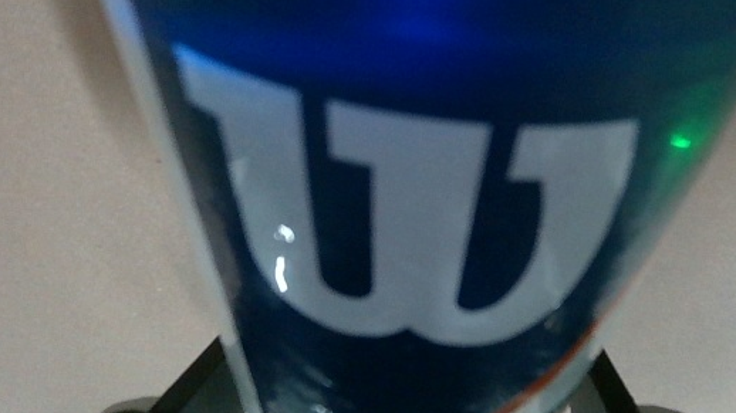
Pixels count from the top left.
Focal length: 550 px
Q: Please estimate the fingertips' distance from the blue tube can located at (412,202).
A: 7.1 centimetres
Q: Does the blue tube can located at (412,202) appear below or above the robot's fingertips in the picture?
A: above
